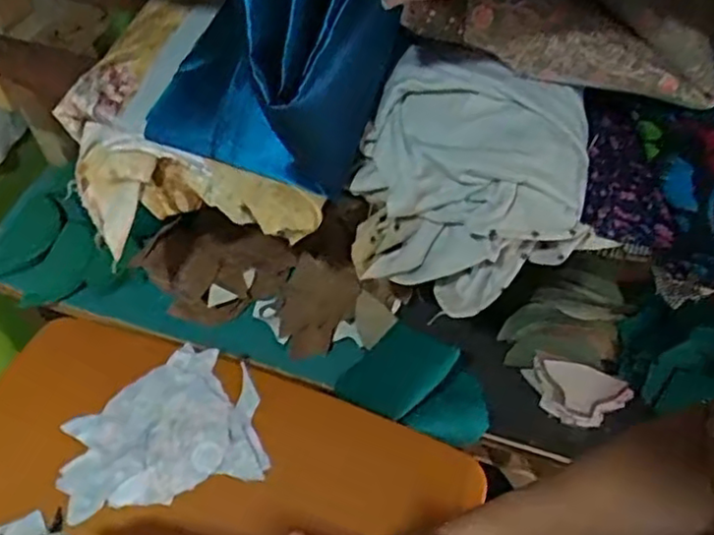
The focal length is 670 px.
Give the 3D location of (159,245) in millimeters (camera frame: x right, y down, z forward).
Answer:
(-241, -27, 813)

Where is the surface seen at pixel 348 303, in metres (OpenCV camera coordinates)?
(-0.010, 0.042, 0.787)

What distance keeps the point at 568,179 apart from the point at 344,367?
35.5 cm

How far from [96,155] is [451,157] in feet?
1.047

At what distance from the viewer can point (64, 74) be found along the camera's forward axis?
0.727 m

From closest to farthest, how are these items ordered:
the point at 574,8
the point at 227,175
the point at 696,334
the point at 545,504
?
the point at 545,504 → the point at 574,8 → the point at 227,175 → the point at 696,334

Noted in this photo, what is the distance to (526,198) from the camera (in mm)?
504

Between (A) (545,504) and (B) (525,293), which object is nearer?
(A) (545,504)

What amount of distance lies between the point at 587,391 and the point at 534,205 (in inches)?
11.62

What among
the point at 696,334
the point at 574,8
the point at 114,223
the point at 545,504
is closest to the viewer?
the point at 545,504

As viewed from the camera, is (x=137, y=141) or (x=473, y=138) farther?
(x=137, y=141)

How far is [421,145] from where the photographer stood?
52.5 cm

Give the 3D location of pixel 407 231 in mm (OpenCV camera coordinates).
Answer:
(43, -31, 566)

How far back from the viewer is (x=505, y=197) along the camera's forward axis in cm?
50.3

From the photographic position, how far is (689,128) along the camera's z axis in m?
0.521

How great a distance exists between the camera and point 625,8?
0.493 metres

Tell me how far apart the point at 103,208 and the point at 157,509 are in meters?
0.276

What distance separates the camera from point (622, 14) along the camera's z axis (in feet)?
1.635

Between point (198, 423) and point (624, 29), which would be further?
point (198, 423)

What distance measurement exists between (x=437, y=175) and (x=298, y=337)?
0.331m

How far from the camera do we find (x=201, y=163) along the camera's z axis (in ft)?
1.874

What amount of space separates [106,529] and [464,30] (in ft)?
1.650

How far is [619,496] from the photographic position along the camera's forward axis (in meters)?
0.362
